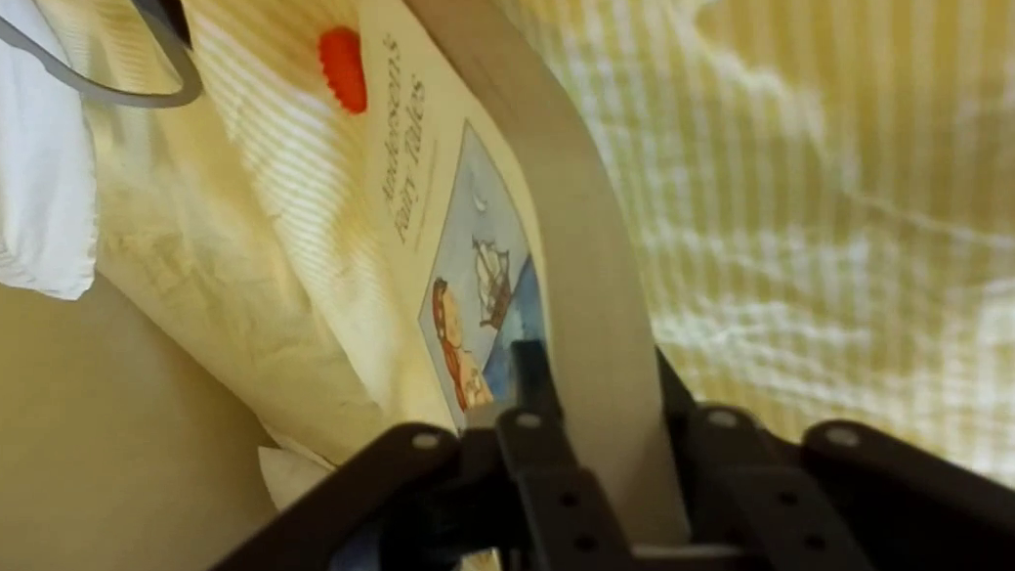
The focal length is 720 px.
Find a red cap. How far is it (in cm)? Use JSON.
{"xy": [341, 40], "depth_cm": 25.0}
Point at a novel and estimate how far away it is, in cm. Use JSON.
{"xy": [492, 201], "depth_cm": 16.5}
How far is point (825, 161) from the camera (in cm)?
17.7
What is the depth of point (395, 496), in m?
0.11
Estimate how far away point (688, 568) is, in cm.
9.3
